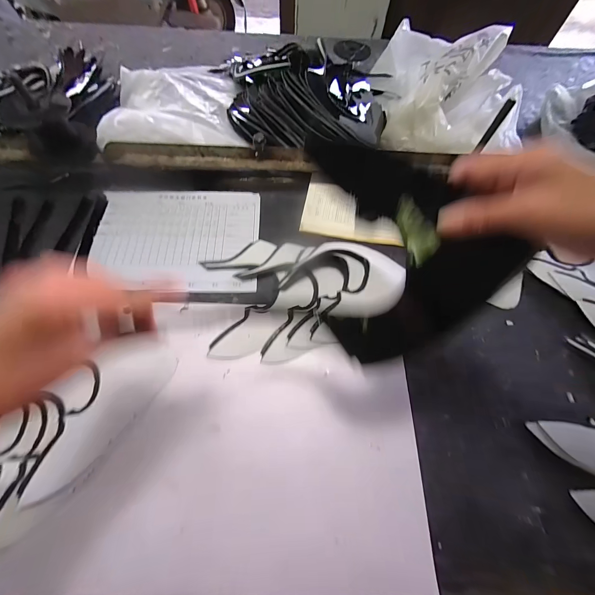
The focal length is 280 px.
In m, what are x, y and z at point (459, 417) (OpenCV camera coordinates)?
(0.206, 0.152, 0.353)

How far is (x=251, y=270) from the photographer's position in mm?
447

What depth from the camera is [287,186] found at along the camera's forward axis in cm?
53.6

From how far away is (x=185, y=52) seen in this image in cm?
76.9

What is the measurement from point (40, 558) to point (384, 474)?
1.188 ft

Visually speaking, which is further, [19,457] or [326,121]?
[326,121]

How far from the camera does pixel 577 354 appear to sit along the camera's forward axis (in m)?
0.39

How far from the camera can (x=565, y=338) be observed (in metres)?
0.41

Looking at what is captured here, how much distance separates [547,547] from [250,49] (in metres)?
1.19

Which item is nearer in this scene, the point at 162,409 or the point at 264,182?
the point at 162,409

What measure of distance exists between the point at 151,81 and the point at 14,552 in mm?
844

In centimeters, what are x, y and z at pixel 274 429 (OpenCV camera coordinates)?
(-2.8, 16.3, 34.4)

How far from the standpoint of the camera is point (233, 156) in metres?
0.50

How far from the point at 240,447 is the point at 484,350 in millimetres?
354

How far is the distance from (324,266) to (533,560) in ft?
1.35

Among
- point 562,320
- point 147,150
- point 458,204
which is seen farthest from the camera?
point 147,150

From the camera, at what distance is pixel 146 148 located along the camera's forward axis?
48.4 cm

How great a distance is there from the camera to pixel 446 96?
52.6cm

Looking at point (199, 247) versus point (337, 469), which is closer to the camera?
point (337, 469)

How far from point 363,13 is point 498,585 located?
211.6 centimetres

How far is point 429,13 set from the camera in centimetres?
160.1

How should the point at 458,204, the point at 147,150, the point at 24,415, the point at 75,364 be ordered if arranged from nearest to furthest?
1. the point at 75,364
2. the point at 458,204
3. the point at 24,415
4. the point at 147,150

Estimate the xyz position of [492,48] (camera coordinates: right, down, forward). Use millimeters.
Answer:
(365, -466, 521)
